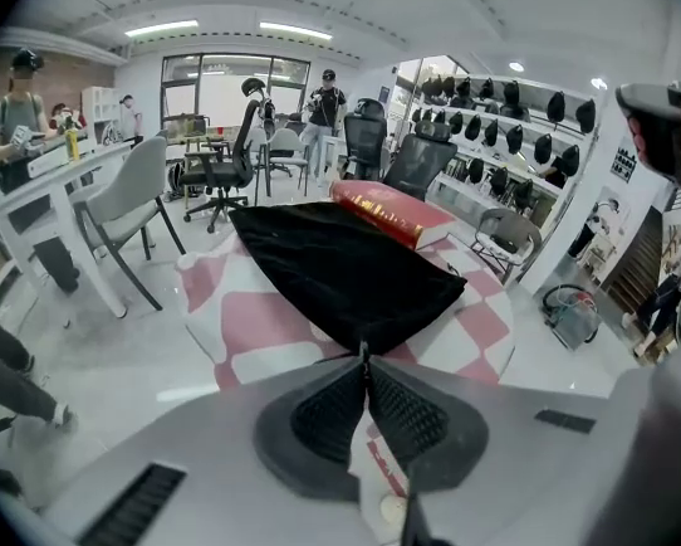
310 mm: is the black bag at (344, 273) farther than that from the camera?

no

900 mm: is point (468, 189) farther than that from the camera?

yes

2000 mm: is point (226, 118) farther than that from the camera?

yes

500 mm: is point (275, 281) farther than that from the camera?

no

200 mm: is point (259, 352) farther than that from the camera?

no

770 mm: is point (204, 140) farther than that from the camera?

yes

